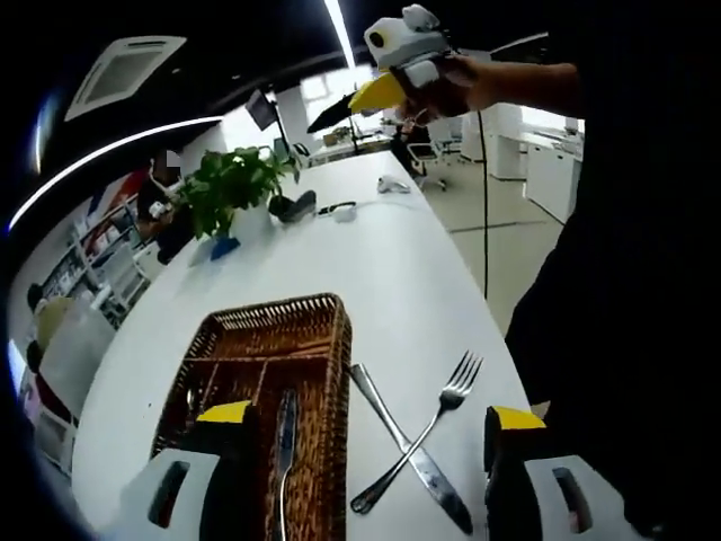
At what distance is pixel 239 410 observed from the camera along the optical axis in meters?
0.087

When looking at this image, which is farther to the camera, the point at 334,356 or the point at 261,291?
the point at 261,291

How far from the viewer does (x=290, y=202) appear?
2.429ft

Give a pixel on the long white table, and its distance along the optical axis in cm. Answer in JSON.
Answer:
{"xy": [417, 282], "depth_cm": 37.4}

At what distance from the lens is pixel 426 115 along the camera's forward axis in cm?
21.9

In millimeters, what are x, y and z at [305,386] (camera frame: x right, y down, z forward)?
(-82, 112, 264)

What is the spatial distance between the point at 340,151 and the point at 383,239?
2871mm

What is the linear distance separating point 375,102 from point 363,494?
32.4 centimetres

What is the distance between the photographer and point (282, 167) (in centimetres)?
63.1

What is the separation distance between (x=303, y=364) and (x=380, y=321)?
0.123 m

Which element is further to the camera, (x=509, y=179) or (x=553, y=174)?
(x=509, y=179)

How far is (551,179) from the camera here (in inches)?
63.47

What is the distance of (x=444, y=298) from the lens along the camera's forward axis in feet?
1.101

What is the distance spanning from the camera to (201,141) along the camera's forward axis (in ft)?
12.460

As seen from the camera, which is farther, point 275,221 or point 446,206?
point 446,206

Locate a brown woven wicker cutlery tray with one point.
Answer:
[327,338]

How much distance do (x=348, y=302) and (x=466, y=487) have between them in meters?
0.301

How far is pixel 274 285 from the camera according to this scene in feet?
1.489

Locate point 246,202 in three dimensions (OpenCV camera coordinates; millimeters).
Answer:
(-360, -255, 565)
